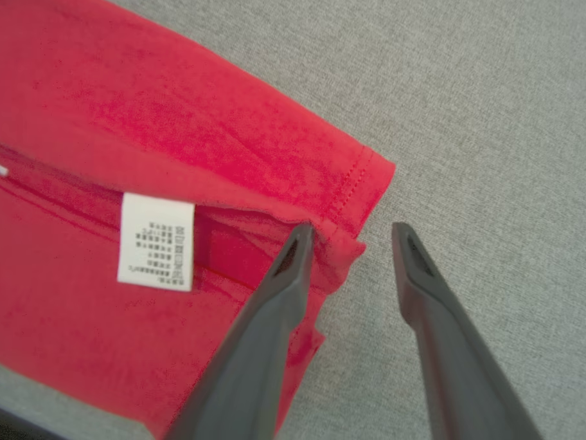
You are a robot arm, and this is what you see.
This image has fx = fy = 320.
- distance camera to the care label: 12.3 cm
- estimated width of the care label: 2.8 cm
